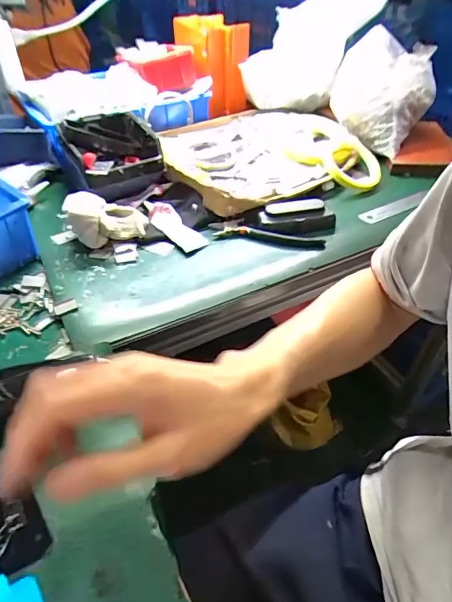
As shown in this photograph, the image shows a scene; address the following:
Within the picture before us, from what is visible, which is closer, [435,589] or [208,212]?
[435,589]

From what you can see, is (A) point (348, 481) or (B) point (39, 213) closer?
(A) point (348, 481)

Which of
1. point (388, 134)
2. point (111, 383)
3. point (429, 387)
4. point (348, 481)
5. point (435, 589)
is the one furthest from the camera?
point (429, 387)

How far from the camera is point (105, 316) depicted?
47.1cm

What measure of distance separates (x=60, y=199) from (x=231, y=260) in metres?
0.28

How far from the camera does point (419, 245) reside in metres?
0.35

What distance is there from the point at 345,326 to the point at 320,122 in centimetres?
48.7

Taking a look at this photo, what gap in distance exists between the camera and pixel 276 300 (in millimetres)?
530

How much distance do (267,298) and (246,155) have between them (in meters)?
0.29

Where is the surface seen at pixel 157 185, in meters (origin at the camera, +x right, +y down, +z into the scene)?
(-0.100, -0.169, 0.629)

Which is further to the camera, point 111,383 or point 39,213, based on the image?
point 39,213

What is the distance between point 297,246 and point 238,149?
0.23m

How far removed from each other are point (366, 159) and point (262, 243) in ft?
0.85

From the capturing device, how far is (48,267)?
513 mm

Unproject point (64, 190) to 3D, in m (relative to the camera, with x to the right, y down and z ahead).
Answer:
(-0.245, -0.168, 0.652)

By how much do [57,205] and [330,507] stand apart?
0.53 meters

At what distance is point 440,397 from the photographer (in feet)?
3.62

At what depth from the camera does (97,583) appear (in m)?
0.29

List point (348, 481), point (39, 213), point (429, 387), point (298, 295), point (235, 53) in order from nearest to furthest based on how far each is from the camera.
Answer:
point (348, 481), point (298, 295), point (39, 213), point (235, 53), point (429, 387)

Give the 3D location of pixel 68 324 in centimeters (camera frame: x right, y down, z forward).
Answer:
(-16.6, 2.5, 45.2)

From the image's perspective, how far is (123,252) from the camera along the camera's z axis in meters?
0.54

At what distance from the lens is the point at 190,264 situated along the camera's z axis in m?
0.53

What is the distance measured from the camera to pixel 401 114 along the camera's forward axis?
0.68 meters
